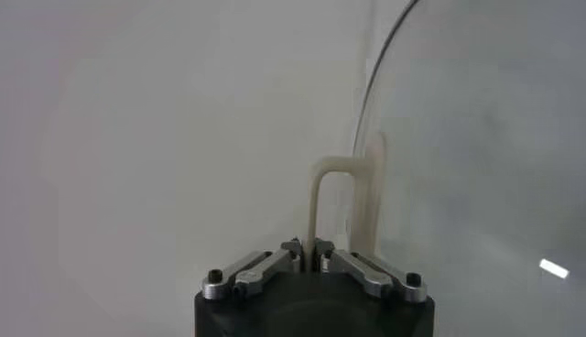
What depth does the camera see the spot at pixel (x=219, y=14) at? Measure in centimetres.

I'd say 39.9 centimeters.

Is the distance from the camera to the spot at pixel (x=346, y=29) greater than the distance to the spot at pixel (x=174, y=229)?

No.

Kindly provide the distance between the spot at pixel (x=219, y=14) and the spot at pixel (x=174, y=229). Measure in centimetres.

About 33.2 centimeters, straight-line.

